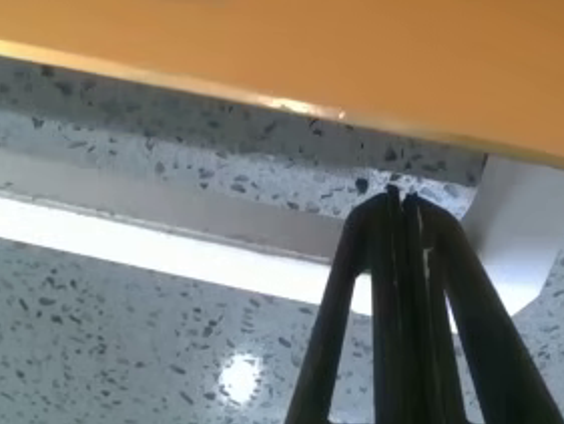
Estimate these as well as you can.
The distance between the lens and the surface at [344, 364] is 18.7 cm.
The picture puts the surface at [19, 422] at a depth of 23.8 cm.
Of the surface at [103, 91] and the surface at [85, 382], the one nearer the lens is the surface at [103, 91].
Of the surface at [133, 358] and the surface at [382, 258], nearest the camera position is the surface at [382, 258].
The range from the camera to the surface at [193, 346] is 19.7 cm.
